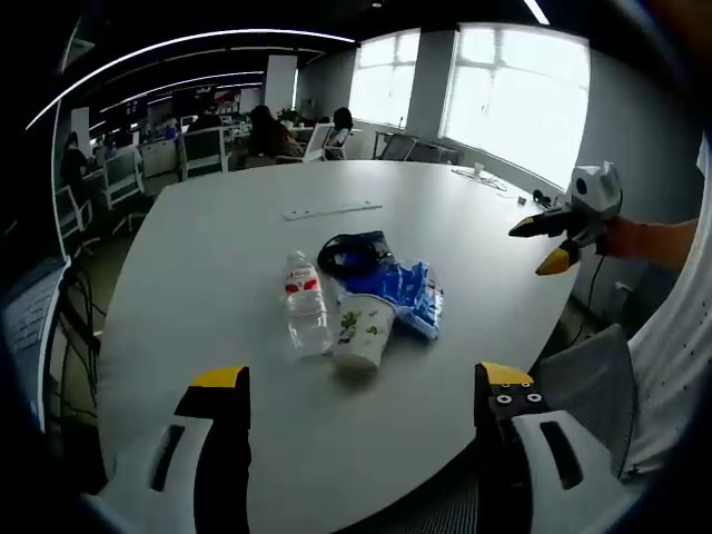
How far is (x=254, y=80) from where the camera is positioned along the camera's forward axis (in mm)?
4123

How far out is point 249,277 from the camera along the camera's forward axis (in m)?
0.379

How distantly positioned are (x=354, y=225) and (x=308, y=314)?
343 millimetres

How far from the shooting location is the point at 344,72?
375.4 cm

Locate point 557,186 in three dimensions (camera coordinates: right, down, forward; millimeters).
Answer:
(1913, -777, 1605)

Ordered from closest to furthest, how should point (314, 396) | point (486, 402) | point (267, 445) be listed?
point (486, 402) < point (267, 445) < point (314, 396)

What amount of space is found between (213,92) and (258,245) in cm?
330.9

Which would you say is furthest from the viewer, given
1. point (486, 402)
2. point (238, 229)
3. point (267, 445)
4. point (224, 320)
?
point (238, 229)

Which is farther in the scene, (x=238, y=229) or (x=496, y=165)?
(x=496, y=165)

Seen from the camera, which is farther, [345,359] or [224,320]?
[224,320]

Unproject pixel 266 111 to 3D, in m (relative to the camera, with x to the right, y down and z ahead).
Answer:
(-0.972, -1.557, 1.862)

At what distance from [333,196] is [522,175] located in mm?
2220

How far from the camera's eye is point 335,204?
2.212 feet

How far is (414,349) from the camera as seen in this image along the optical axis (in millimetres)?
305

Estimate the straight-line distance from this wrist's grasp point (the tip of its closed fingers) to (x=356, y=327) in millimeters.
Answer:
135

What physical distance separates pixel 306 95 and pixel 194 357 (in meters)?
7.006

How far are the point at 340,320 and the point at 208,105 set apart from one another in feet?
11.517

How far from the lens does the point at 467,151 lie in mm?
2348

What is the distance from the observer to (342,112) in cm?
249.5

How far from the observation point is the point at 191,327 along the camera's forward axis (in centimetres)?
27.1

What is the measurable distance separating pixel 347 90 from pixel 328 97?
0.786m

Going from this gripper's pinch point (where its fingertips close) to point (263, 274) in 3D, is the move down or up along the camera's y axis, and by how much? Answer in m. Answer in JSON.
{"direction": "up", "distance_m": 0.035}

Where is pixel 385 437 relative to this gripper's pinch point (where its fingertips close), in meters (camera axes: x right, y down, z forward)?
(0.027, 0.135, 0.079)

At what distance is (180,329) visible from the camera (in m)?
0.262

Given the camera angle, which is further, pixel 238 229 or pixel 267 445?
pixel 238 229

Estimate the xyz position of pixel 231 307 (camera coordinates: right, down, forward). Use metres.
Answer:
(-0.201, 0.064, 0.318)

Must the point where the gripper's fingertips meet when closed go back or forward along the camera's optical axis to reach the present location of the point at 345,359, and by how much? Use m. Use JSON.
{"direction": "forward", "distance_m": 0.118}
